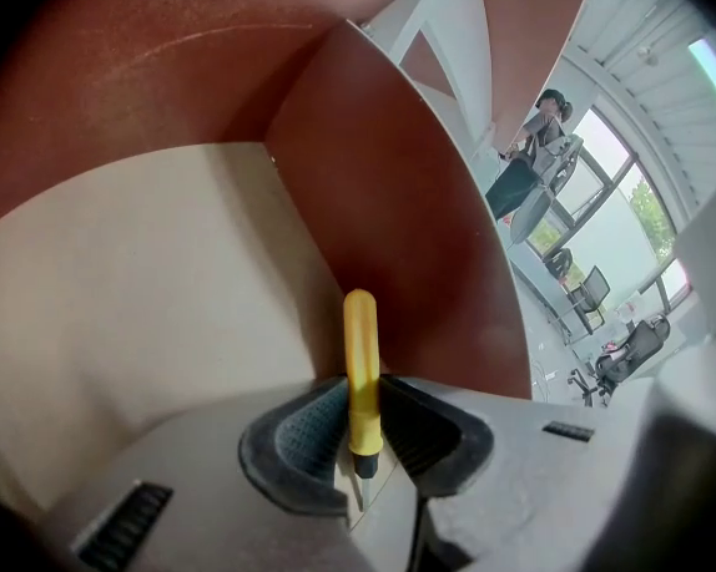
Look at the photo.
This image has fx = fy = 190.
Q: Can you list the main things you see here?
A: Yellow-handled tool, gripper jaws, reddish-brown panels, chairs, person, windows
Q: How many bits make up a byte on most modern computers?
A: Eight bits
Q: what's the real distance the screwdriver at [359, 363] to the point at [404, 385]
Tell me briefly.
A: Approximately 2.7 centimetres.
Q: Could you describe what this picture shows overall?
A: A gripper holds a slim tool with a yellow handle over a pale surface, beside reddish-brown panels. In the background on the right is a bright room with large windows, several chairs and a person in a dark cap. The wide-angle lens makes everything look curved and tilted.
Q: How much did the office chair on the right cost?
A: The photo can't tell me that.
